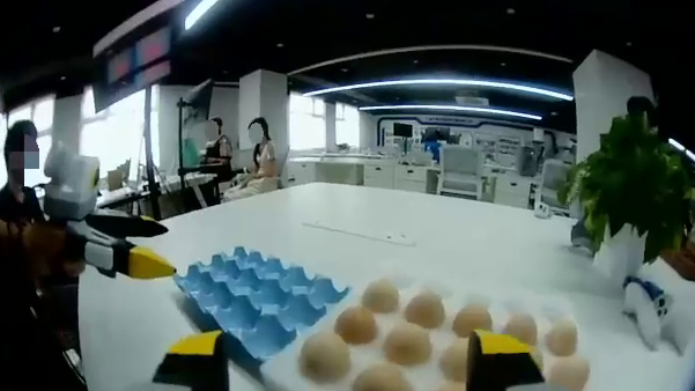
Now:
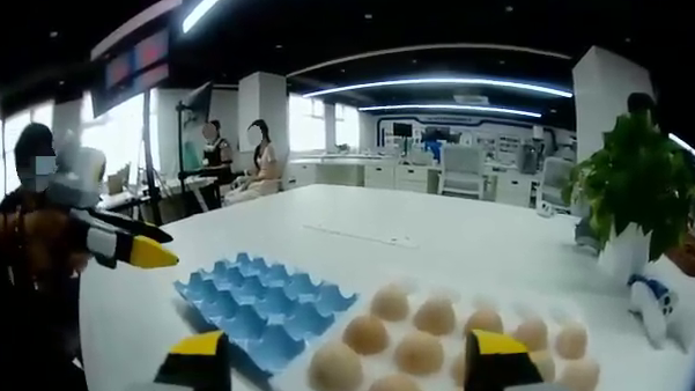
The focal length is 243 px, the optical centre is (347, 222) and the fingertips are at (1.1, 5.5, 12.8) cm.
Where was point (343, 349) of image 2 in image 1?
[333, 339]
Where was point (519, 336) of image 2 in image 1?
[510, 332]
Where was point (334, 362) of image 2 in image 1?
[324, 351]
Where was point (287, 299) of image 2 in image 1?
[281, 290]
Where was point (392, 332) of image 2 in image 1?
[382, 324]
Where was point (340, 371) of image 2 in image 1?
[330, 360]
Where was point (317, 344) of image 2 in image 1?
[308, 334]
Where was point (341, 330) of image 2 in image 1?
[332, 321]
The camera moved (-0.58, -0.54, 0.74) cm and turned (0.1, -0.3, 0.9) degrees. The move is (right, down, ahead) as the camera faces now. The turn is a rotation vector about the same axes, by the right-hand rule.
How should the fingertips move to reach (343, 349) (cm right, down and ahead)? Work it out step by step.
In image 1: (333, 339)
Lens distortion: too large to triangulate
Depth by eye ≈ 16.8 cm
Right of the camera ≈ -0.4 cm
Down from the camera ≈ 9.7 cm
From the fingertips = (right, down, depth) − fingertips = (-0.4, 9.7, 16.8) − (1.1, 5.5, 12.8) = (-1.5, 4.2, 4.0) cm
If I closed now, would that point be between the fingertips? no
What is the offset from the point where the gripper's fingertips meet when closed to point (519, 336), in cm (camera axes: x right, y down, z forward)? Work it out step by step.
In image 1: (510, 332)
Lens distortion: too large to triangulate
Depth by eye ≈ 16.4 cm
Right of the camera ≈ 15.8 cm
Down from the camera ≈ 10.4 cm
From the fingertips = (right, down, depth) − fingertips = (15.8, 10.4, 16.4) − (1.1, 5.5, 12.8) = (14.7, 4.9, 3.6) cm
If I closed now, would that point be between the fingertips? no
